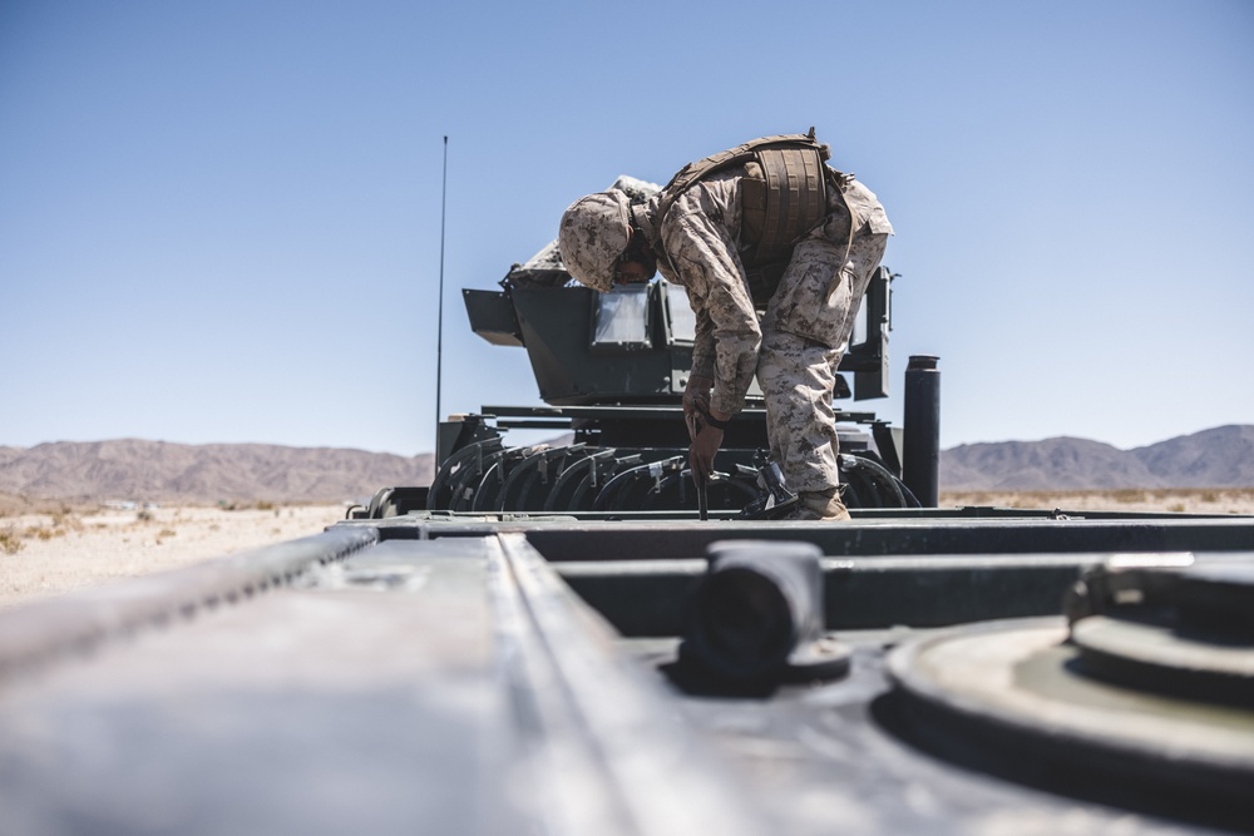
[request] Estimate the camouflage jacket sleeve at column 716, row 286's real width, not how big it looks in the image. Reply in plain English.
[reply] Best guess: 0.16 m.
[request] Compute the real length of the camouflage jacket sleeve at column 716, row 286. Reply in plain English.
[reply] Approximately 0.63 m.
